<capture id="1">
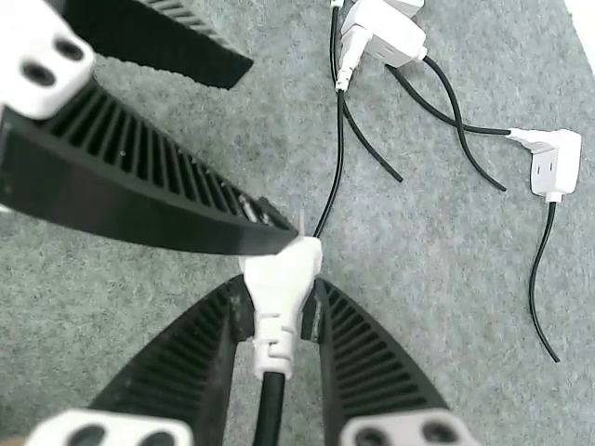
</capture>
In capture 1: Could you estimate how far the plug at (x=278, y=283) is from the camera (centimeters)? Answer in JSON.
{"result_cm": 11.7}
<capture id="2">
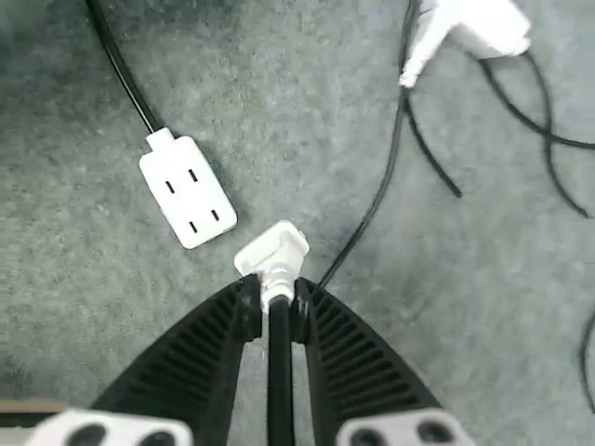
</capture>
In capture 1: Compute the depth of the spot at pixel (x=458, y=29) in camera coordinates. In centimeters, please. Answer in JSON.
{"result_cm": 33.2}
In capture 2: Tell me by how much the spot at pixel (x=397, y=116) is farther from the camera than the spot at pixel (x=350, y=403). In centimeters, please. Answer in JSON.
{"result_cm": 15.4}
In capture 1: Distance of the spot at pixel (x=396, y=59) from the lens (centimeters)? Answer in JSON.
{"result_cm": 28.5}
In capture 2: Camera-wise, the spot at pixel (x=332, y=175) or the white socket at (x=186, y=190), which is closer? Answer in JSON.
{"result": "white socket at (x=186, y=190)"}
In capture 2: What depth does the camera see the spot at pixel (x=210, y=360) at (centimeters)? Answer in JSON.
{"result_cm": 9.2}
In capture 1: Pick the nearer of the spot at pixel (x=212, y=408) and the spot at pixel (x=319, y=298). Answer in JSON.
{"result": "spot at pixel (x=212, y=408)"}
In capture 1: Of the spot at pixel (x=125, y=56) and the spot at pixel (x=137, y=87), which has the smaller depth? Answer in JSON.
{"result": "spot at pixel (x=125, y=56)"}
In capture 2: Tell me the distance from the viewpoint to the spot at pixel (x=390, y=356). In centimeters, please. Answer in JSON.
{"result_cm": 9.4}
